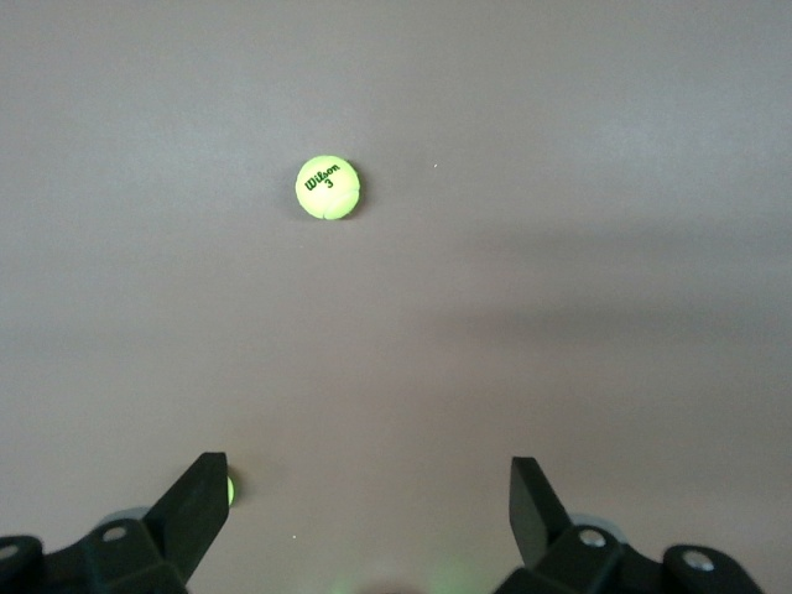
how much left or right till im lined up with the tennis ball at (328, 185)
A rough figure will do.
6 centimetres left
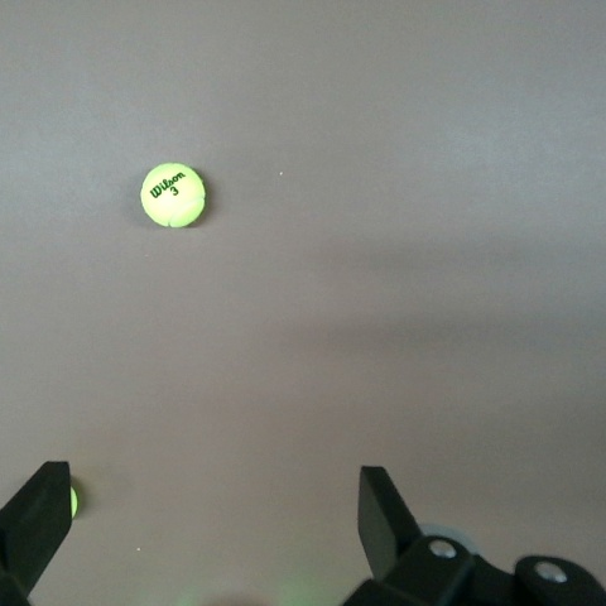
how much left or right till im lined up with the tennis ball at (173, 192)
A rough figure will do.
7 centimetres left
